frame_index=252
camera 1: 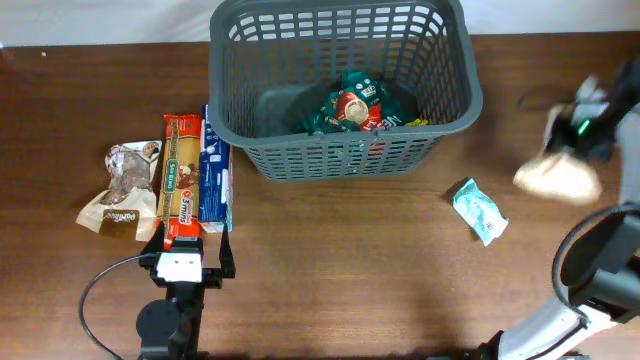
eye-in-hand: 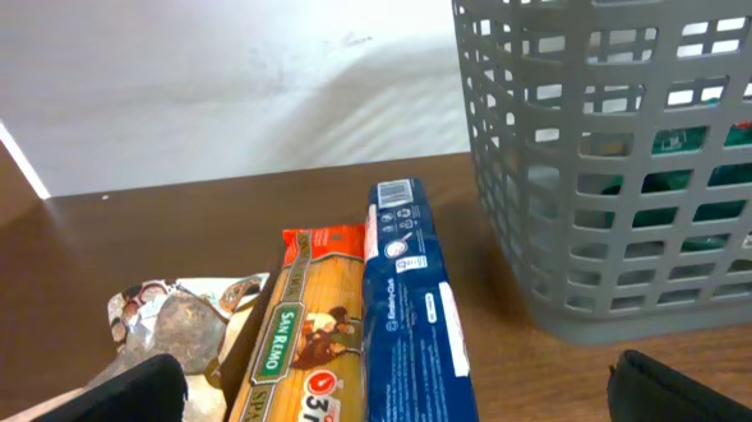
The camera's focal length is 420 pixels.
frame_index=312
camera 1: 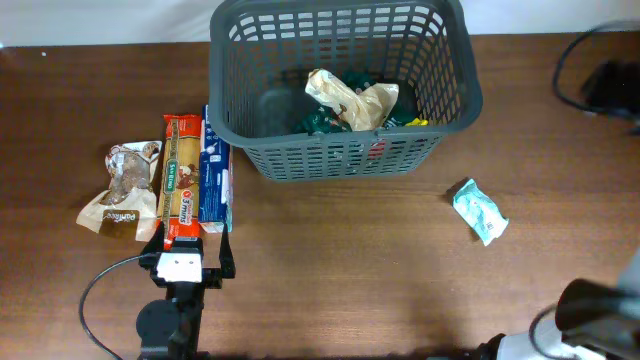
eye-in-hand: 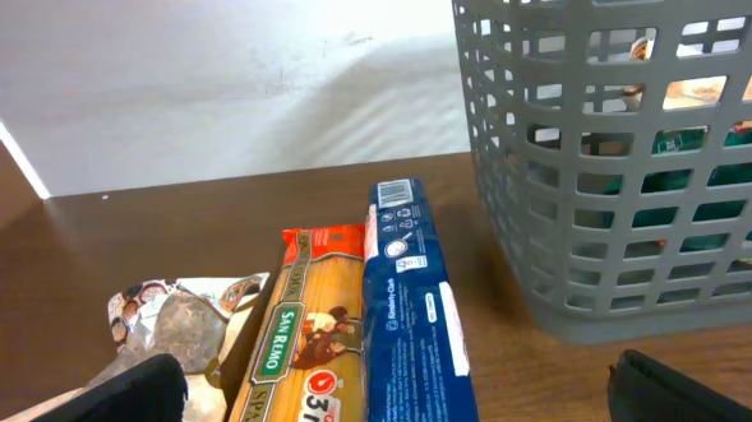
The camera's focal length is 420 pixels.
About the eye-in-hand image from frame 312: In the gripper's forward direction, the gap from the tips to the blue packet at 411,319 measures 126 mm.
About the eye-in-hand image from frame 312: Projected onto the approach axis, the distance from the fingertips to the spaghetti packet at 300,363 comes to 141 mm.
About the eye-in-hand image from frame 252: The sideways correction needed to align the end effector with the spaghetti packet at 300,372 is 73 mm left.
